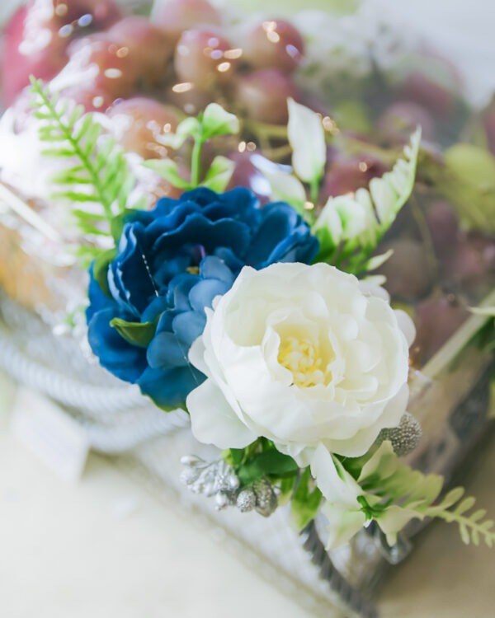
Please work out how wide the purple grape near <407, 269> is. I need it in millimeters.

The true width of the purple grape near <407, 269> is 22 mm.

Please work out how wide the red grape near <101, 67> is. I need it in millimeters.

The true width of the red grape near <101, 67> is 22 mm.

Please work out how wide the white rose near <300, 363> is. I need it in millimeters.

The true width of the white rose near <300, 363> is 55 mm.

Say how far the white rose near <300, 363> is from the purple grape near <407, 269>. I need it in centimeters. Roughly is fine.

The Euclidean distance from the white rose near <300, 363> to the purple grape near <407, 269> measures 13 cm.

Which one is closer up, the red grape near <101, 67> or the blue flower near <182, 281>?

Depth-wise, of the red grape near <101, 67> and the blue flower near <182, 281>, the nearer is the blue flower.

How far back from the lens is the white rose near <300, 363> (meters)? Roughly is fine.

The white rose near <300, 363> lies at roughly 0.27 m from the camera.

